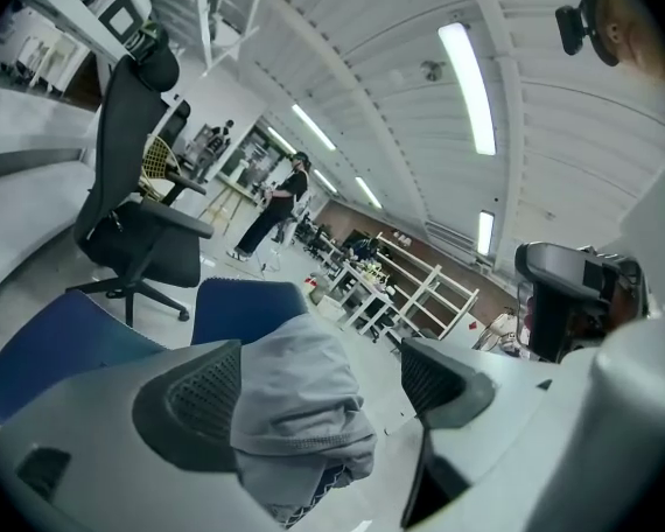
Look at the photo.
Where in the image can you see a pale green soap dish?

This photo doesn't show any pale green soap dish.

Is a blue chair visible? Return a boolean.

true

Along the viewing direction, how far away is the point at (417, 168), in m? Reply in plain English.

Around 2.79 metres.

Between the point at (365, 385) and the point at (233, 253), which is nearer the lens? Reply in plain English.

The point at (365, 385) is nearer the lens.

